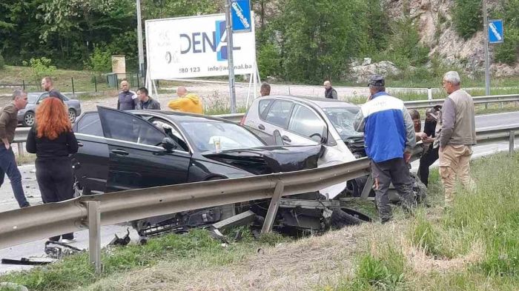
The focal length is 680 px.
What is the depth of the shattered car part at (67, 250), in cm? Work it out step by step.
Opposite edges: (44, 247), (84, 251)
True size ≈ 41.6 cm
Apparent size = √((84 − 44)² + (251 − 247)²) = 40 px
Depth = focal length × true size ÷ apparent size = 680 × 41.6 ÷ 40 = 707.2 cm
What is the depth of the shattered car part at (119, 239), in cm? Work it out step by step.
Opposite edges: (107, 245), (129, 234)
True size ≈ 25.5 cm
Apparent size = √((129 − 107)² + (245 − 234)²) = 25 px
Depth = focal length × true size ÷ apparent size = 680 × 25.5 ÷ 25 = 693.6 cm
